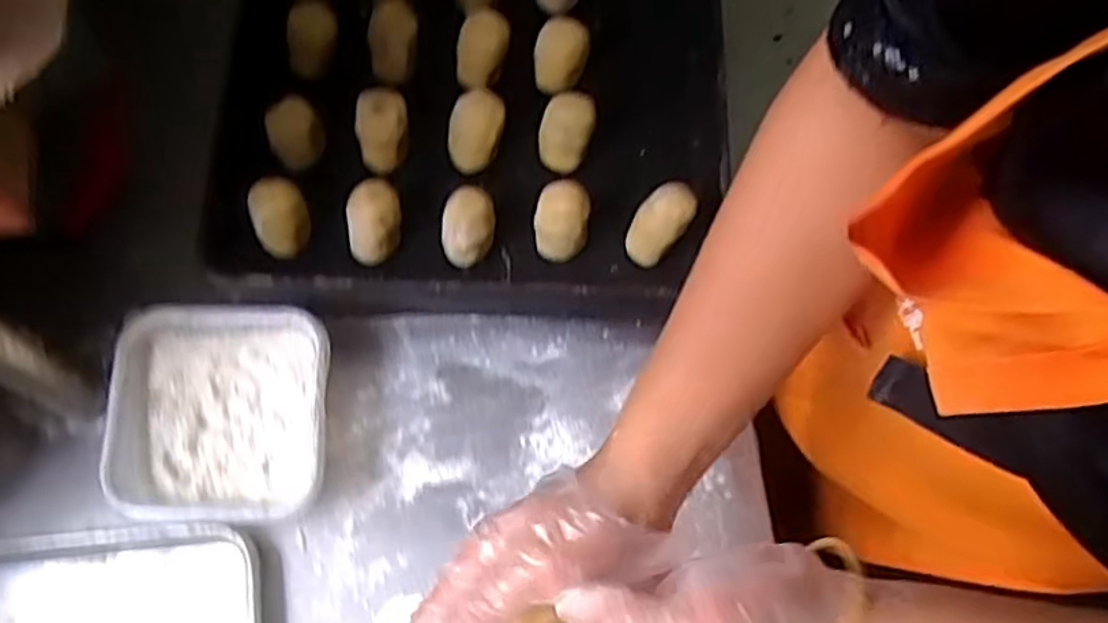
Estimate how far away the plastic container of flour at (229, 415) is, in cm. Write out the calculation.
Endpoints: (104, 419), (325, 419)
Actual size ≈ 17.2 cm
Size in pixels = 325 - 104 = 221 px
Focal length ≈ 780 px
Depth = focal length · actual size / size in pixels = 780 · 17.2 / 221 = 60.7 cm
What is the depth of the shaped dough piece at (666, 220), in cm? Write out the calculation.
Endpoints: (690, 187), (628, 257)
Actual size ≈ 7.0 cm
Size in pixels = √((690 - 628)² + (257 - 187)²) = 94 px
Depth = focal length · actual size / size in pixels = 780 · 7.0 / 94 = 58.1 cm
